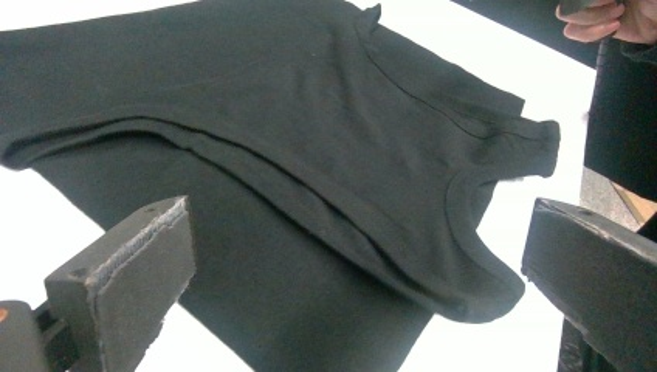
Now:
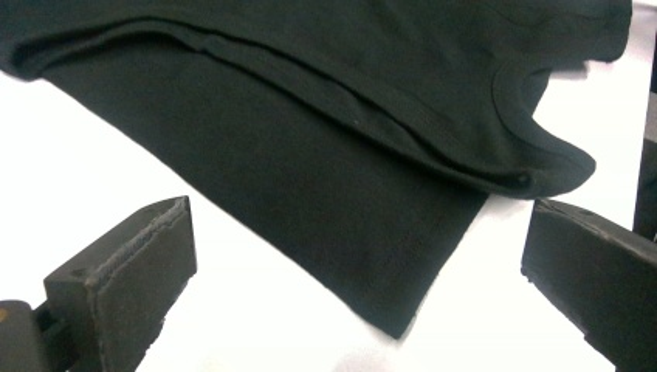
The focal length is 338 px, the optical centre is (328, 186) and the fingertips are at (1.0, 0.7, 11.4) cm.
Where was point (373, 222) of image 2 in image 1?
[331, 332]
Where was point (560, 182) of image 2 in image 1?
[492, 308]
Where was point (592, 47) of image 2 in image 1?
[531, 165]
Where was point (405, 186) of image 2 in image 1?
[362, 296]
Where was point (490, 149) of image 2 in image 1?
[439, 263]
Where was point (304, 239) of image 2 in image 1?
[263, 345]
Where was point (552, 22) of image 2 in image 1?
[499, 138]
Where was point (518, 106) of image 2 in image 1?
[466, 219]
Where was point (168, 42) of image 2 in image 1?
[155, 138]
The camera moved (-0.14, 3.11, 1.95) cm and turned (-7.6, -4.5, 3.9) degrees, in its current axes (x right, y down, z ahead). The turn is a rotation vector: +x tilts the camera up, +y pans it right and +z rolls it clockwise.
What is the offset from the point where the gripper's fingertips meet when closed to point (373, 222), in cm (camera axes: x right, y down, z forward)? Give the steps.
Match in image 1: (331, 332)
Lens distortion: small
Corrected for the turn = (331, 332) rotated by (7.6, 4.5, -3.9) degrees = (365, 281)
Disparity in y = 281 − 222 = 59 px
Pixels from centre = 281 − 186 = 95 px
Depth = (focal length × move down − pixels from centre × move ahead) ÷ disparity = (338 × 3.11 − 95 × 1.95) ÷ 59 = (1051.18 − 185.25) ÷ 59 = 865.93 ÷ 59 = 14.7 cm
Right of the camera = (x − centre x) × depth ÷ focal length = (373 − 328) × 14.7 ÷ 338 = 2.0 cm
Down from the camera = (y − centre y) × depth ÷ focal length = (222 − 186) × 14.7 ÷ 338 = 1.6 cm
From the fingertips = (right, down, depth) − fingertips = (2.0, 1.6, 14.7) − (1.0, 0.7, 11.4) = (1.0, 0.9, 3.3) cm
Between the fingers? no
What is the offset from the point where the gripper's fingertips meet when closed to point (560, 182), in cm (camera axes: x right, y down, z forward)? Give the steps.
Match in image 1: (492, 308)
Lens distortion: small
Corrected for the turn = (492, 308) rotated by (7.6, 4.5, -3.9) degrees = (526, 251)
Disparity in y = 251 − 182 = 69 px
Pixels from centre = 251 − 186 = 65 px
Depth = (focal length × move down − pixels from centre × move ahead) ÷ disparity = (338 × 3.11 − 65 × 1.95) ÷ 69 = (1051.18 − 126.75) ÷ 69 = 924.43 ÷ 69 = 13.4 cm
Right of the camera = (x − centre x) × depth ÷ focal length = (560 − 328) × 13.4 ÷ 338 = 9.2 cm
Down from the camera = (y − centre y) × depth ÷ focal length = (182 − 186) × 13.4 ÷ 338 = -0.2 cm
From the fingertips = (right, down, depth) − fingertips = (9.2, -0.2, 13.4) − (1.0, 0.7, 11.4) = (8.2, -0.9, 2.0) cm
Between the fingers? no
